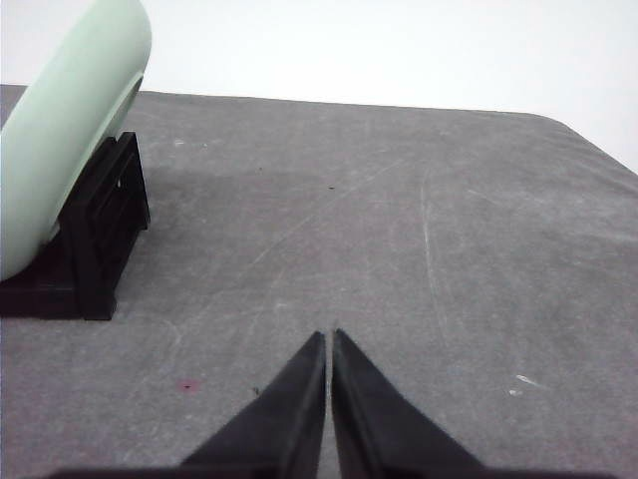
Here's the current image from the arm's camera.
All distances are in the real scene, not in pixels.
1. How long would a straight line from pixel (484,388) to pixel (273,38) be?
Somewhere around 0.560 m.
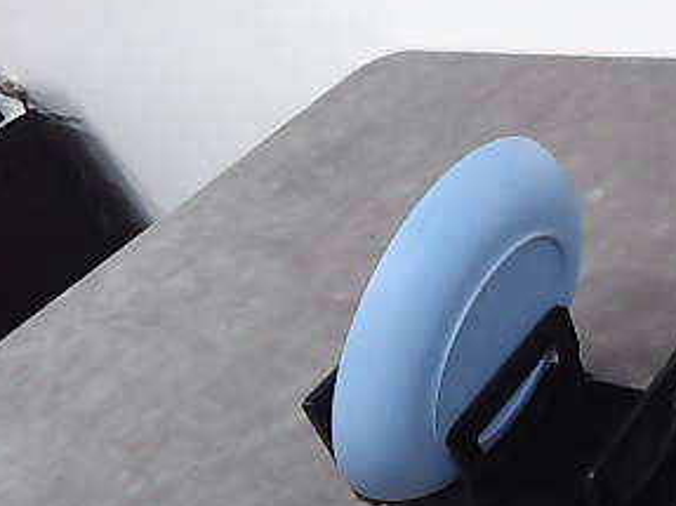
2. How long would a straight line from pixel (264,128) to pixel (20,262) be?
Somewhere around 0.601 m.
